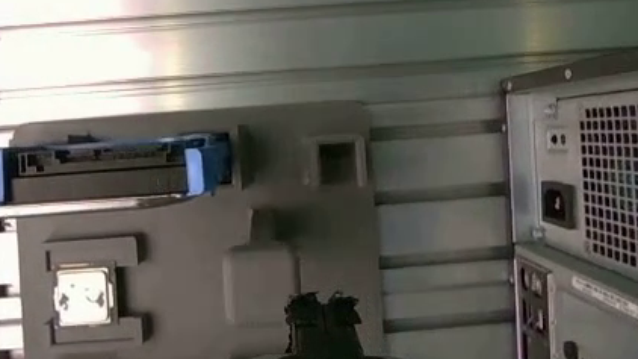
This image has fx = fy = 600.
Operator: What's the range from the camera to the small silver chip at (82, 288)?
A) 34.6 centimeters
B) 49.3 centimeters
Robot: A
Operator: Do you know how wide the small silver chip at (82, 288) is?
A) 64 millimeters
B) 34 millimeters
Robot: B
